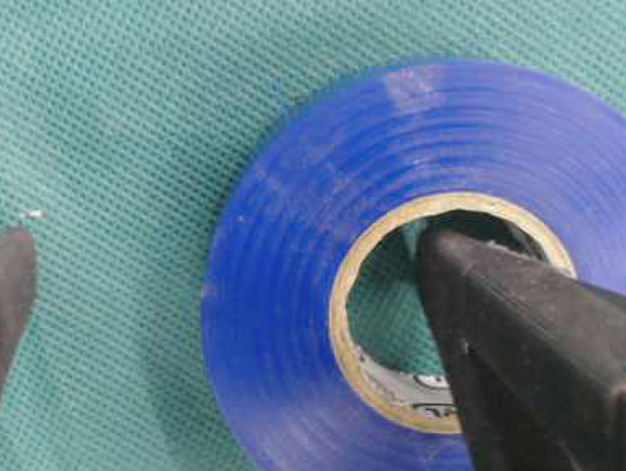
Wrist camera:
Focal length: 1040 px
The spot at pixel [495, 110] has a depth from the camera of 0.147 m.
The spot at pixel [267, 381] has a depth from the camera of 0.151 m.
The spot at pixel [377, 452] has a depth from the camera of 0.155 m.
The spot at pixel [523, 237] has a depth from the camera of 0.154 m.
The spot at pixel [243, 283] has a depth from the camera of 0.149 m.
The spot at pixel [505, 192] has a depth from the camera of 0.149 m.
